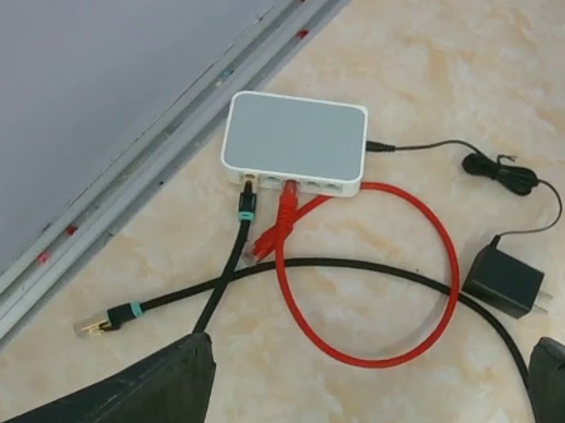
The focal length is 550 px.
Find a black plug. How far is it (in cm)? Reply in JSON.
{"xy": [503, 283], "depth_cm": 39.6}
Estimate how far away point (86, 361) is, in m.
0.36
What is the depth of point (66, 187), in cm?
40.8
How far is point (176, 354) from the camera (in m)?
0.13
